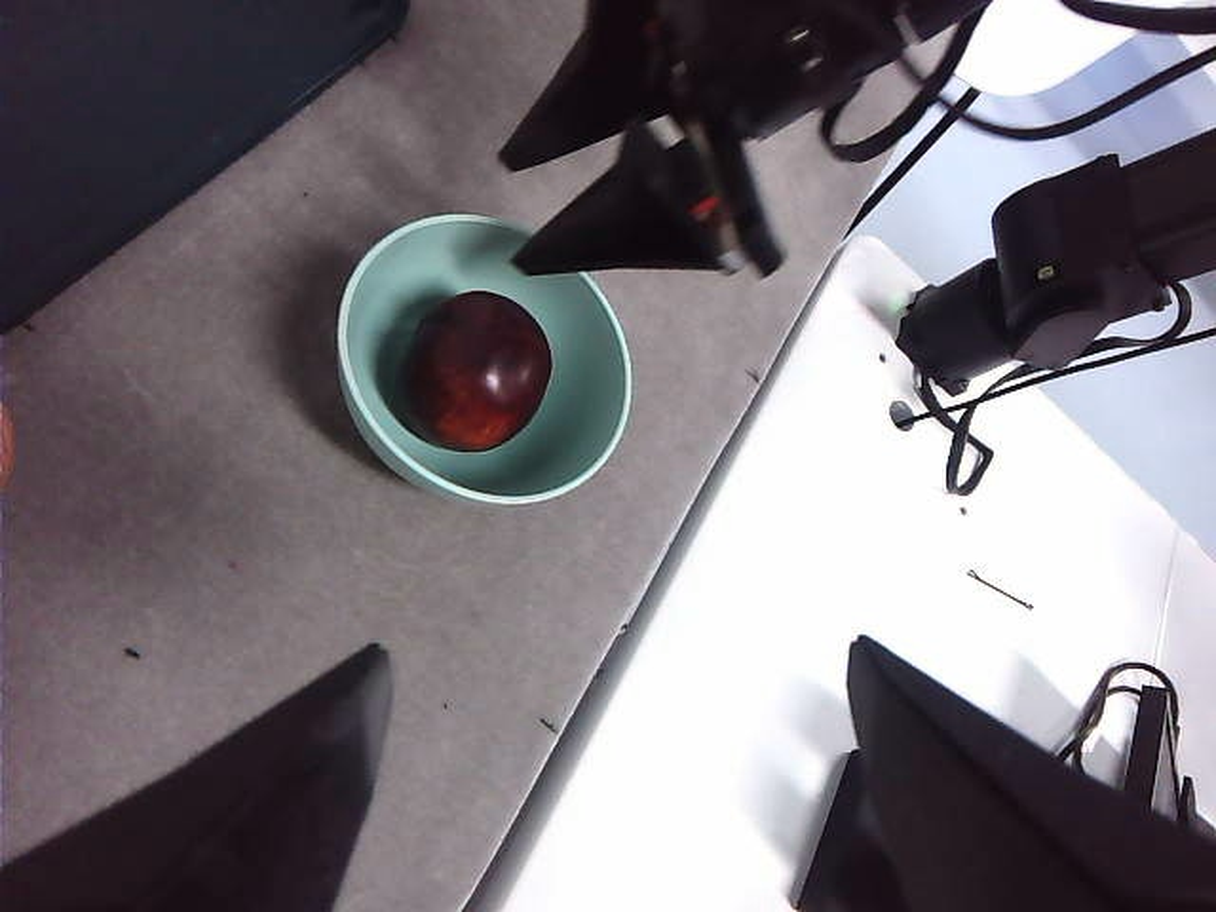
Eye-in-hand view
1. Could you estimate the x, y, z coordinates of the dark maroon plum relative to the camera? I'd like them in millimeters, and the axes are x right, y down, z forward.
-55, -38, 334
